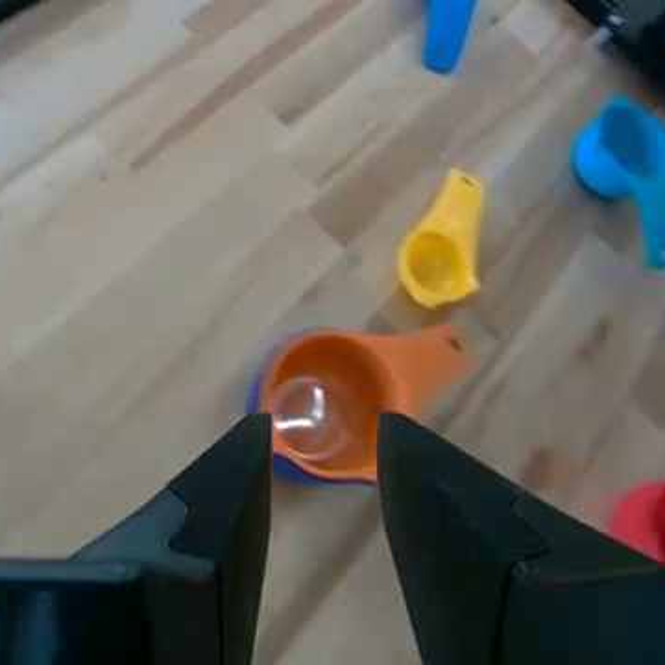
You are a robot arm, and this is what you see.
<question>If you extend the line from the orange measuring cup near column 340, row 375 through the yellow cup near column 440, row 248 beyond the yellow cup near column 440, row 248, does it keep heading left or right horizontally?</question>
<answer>Right.</answer>
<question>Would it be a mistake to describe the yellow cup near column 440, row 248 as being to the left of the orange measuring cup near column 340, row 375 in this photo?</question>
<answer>Yes.</answer>
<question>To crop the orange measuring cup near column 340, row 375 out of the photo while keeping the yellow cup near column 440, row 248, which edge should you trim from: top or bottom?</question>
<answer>Bottom.</answer>
